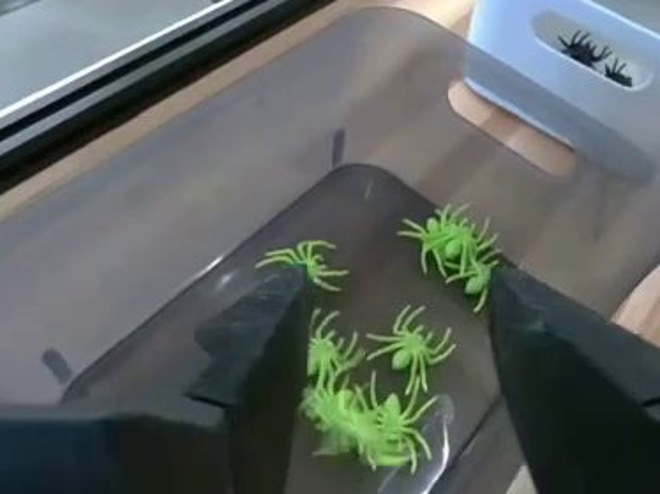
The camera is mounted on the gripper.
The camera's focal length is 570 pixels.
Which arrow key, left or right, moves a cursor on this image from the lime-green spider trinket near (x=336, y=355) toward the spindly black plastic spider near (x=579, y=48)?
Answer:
Right
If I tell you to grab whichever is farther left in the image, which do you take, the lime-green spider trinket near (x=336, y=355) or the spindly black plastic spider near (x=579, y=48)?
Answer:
The lime-green spider trinket
